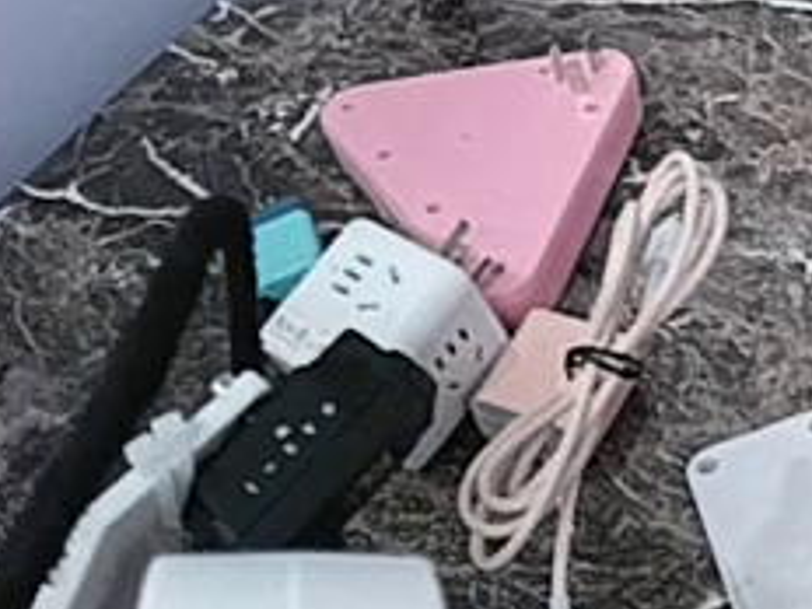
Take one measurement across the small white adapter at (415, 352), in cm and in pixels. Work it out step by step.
Real size ≈ 6.7 cm
Edges: (313, 273), (471, 396)
Size in the image = √((471 − 313)² + (396 − 273)²) = 200 px
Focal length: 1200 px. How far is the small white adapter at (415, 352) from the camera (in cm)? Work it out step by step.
Distance from the camera = focal length × real size / size in the image = 1200 × 6.7 / 200 = 40.2 cm
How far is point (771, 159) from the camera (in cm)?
45.1
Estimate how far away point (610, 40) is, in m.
0.54
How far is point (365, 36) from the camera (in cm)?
60.7
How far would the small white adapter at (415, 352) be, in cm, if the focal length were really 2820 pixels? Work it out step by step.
Distance from the camera = focal length × real size / size in the image = 2820 × 6.7 / 200 = 94.5 cm
